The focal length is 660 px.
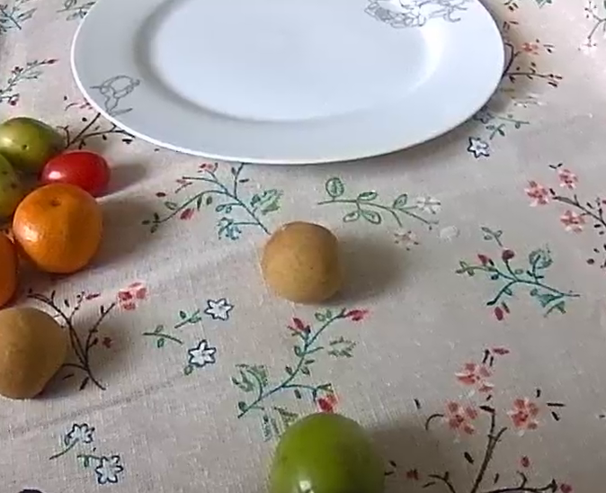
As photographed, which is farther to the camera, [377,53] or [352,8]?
[352,8]

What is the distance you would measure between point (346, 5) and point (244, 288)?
19.0 cm

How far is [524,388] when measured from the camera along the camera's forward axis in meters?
0.200

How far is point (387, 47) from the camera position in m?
0.318

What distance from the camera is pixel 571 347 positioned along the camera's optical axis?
0.211 meters

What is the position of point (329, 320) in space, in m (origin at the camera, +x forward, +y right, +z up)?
(0.219, 0.009, -0.024)

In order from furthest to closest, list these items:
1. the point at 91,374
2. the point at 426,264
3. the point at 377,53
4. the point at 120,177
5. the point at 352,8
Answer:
the point at 352,8, the point at 377,53, the point at 120,177, the point at 426,264, the point at 91,374

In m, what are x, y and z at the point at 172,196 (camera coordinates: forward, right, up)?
(0.252, -0.049, 0.019)

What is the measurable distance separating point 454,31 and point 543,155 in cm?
8.6

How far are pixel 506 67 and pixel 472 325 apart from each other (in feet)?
0.528

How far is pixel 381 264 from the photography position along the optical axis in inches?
9.18

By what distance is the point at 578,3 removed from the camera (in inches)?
13.00

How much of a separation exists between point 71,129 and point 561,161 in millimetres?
214

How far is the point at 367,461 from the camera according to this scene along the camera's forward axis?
159 mm

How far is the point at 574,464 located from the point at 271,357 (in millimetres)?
100

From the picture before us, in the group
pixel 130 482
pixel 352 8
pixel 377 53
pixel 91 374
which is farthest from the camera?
pixel 352 8

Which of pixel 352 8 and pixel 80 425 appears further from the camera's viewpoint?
pixel 352 8

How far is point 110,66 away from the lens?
11.62 inches

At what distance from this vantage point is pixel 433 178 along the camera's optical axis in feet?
0.864

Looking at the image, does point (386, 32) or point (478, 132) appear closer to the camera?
point (478, 132)

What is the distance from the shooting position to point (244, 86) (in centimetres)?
29.5

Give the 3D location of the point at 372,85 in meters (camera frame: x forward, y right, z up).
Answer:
(0.296, 0.031, 0.073)

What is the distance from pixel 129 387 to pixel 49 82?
0.182 meters
